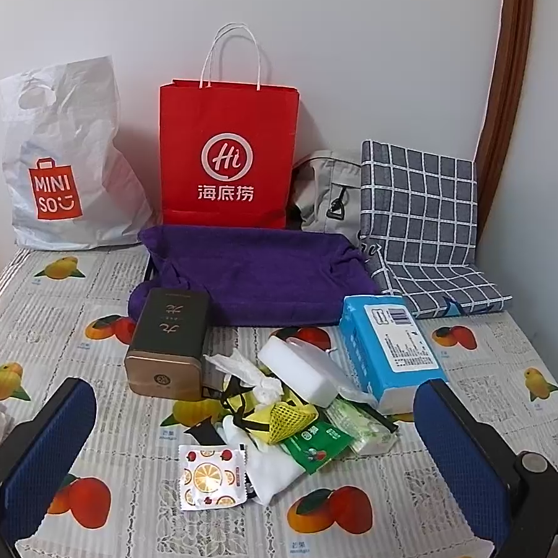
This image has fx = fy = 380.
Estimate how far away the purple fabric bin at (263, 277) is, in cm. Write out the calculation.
True size ≈ 33.4 cm
Opposite edges: (156, 273), (374, 282)
Apparent size = sqrt((374 - 156)^2 + (282 - 273)^2) = 218 px
Depth = focal length * true size / apparent size = 380 * 33.4 / 218 = 58.2 cm
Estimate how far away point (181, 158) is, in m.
0.612
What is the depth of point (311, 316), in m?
0.507
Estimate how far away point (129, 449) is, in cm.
33.7
